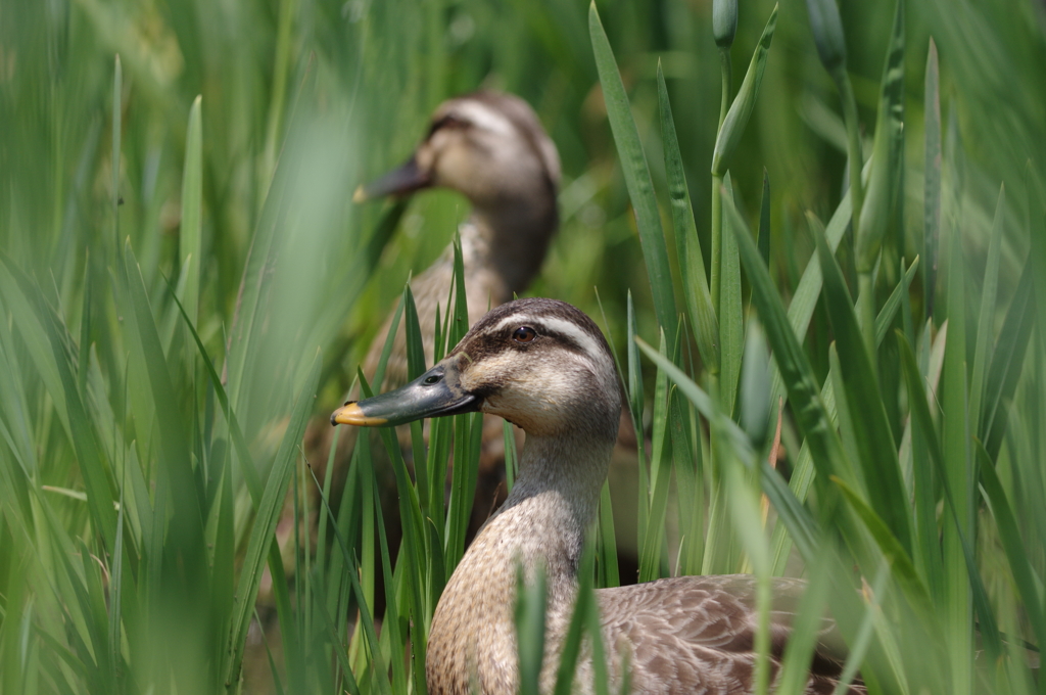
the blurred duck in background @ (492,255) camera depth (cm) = 65
